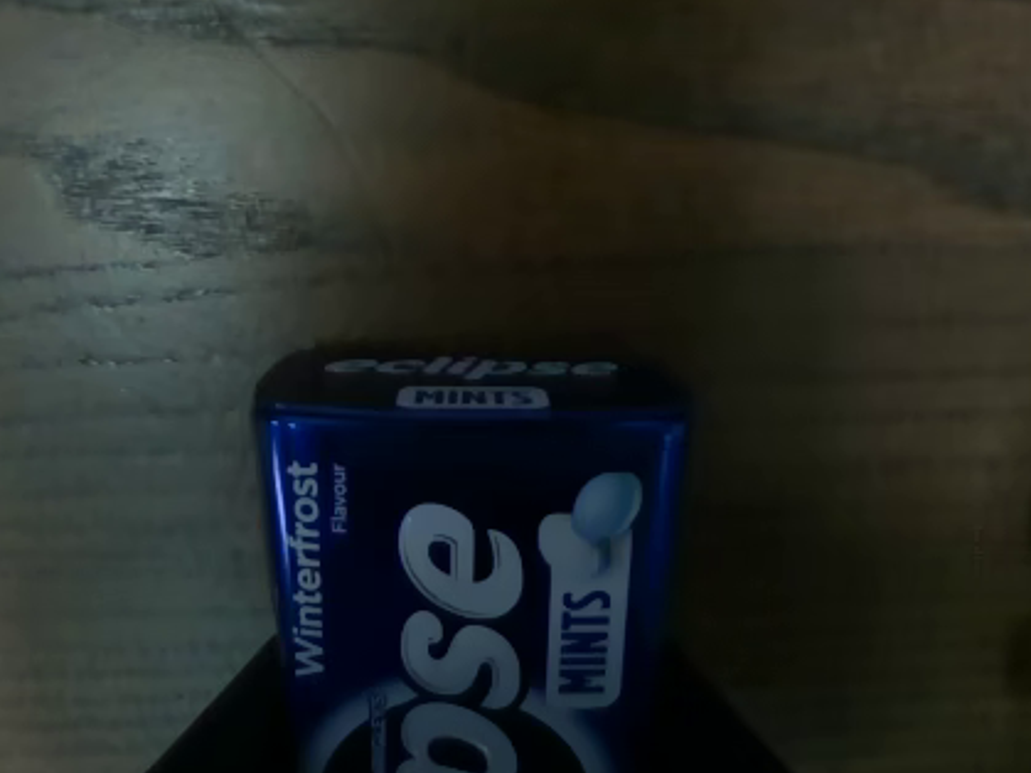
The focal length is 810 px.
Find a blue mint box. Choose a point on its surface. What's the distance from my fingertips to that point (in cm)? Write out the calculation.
Where the fingertips would meet: pixel (490, 637), depth: about 9.9 cm
Blue mint box: pixel (473, 592), depth: about 7.2 cm
Ahead = object depth - fingertip depth = 7.2 - 9.9 = -2.7 cm
Right of the fingertips: about -0.2 cm
Down from the fingertips: about -1.2 cm
Distance = sqrt(ahead^2 + right^2 + down^2) = sqrt((-2.7)^2 + (-0.2)^2 + (-1.2)^2) = 3.0 cm
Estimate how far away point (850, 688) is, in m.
0.103
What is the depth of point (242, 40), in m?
0.083
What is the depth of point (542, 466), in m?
0.071
